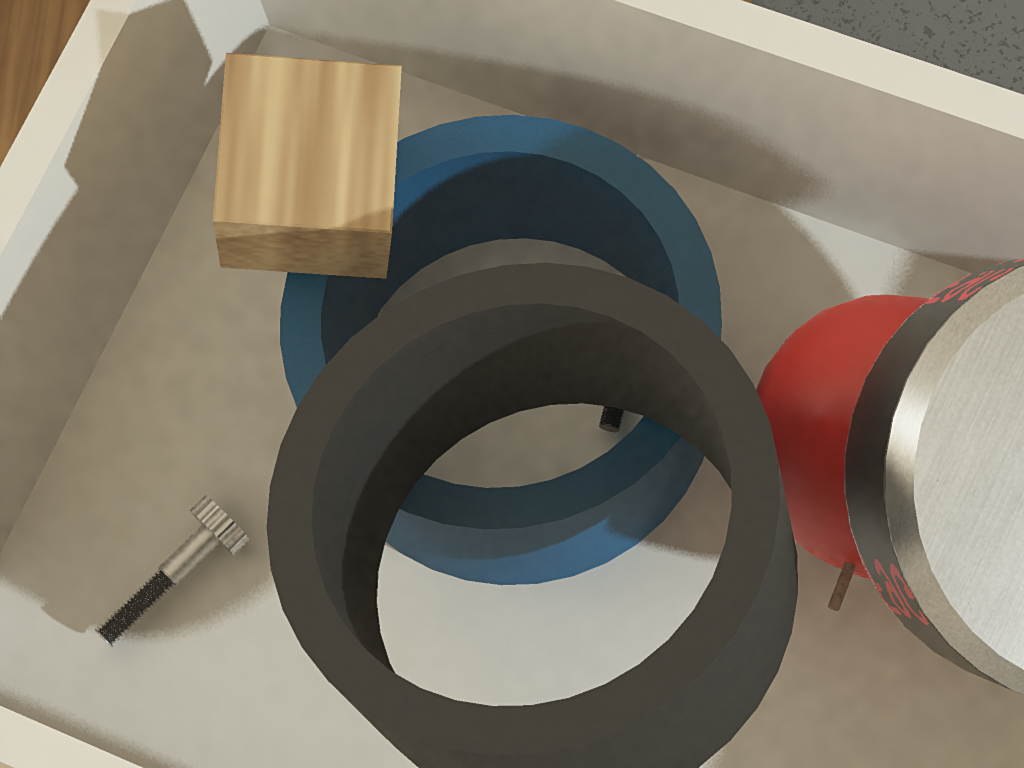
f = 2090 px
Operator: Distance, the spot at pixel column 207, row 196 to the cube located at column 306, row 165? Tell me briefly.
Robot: Straight line: 0.099 metres.
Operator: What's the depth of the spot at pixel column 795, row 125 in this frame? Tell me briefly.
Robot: 0.455 metres or so.
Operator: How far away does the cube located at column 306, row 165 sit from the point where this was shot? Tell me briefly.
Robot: About 0.415 metres.
